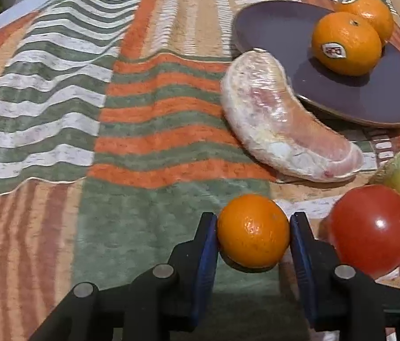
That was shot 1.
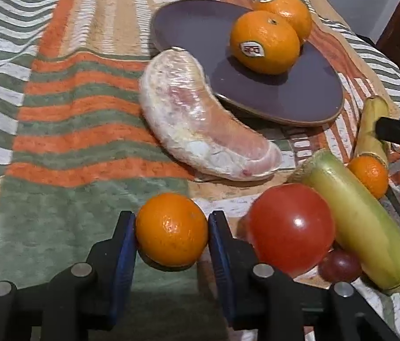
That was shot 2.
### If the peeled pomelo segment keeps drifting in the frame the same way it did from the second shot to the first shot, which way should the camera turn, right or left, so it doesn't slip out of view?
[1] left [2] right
2

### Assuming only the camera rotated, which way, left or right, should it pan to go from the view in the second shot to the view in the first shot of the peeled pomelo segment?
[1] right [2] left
2

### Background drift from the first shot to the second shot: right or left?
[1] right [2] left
2

